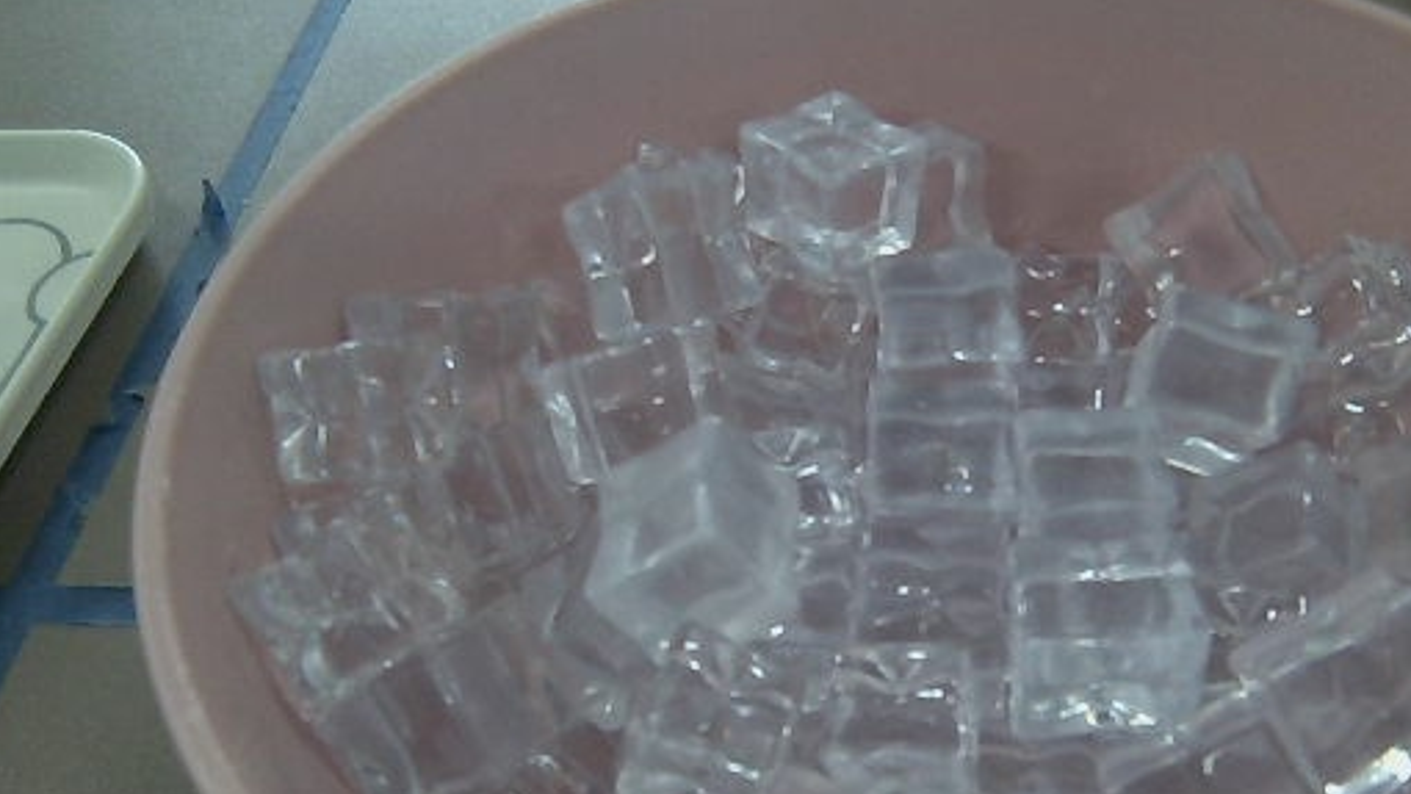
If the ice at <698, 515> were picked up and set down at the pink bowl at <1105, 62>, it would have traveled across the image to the right.
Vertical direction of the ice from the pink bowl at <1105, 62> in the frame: down
